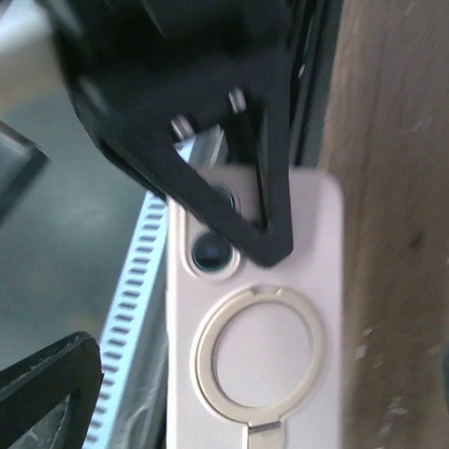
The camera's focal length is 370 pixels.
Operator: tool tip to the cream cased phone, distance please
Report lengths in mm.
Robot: The cream cased phone is located 51 millimetres from the end effector's fingertips.
